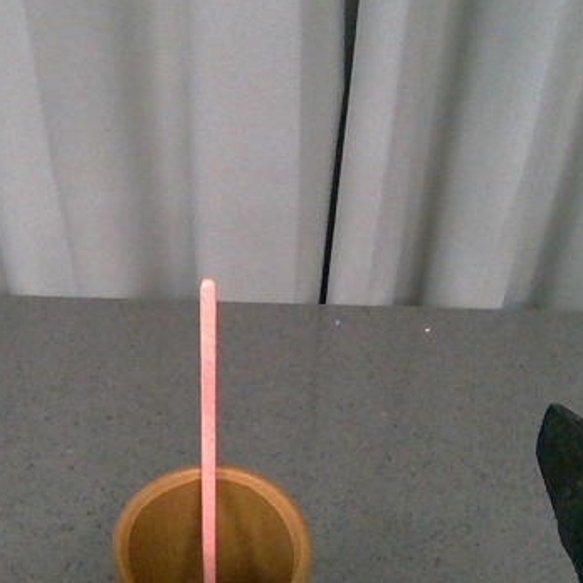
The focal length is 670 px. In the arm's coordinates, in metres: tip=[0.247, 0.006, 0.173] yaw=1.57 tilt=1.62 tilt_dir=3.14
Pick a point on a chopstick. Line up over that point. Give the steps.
Chopstick: pixel (209, 430)
Where the gripper would land: below the image
Error right in the image ≈ -0.006 m
Error up in the image ≈ 0.144 m
Image right, in the arm's axes = (cos(yaw), sin(yaw)) = (cos(1.57), sin(1.57)) = (0.001, 1.000)
Image up, in the arm's axes = (-sin(yaw), cos(yaw)) = (-1.000, 0.001)
Move = error right × image right + error up × image up = -0.006 × (0.001, 1.000) + 0.144 × (-1.000, 0.001) = (-0.144, -0.006) m
Target = tip + move = (0.247, 0.006) + (-0.144, -0.006) = (0.103, 0.000) m
Length of the move = √((-0.144)² + (-0.006)²) = 0.144 m
Lined up before moving (within 0.02 m)? 0.144 ≥ 0.02, so no
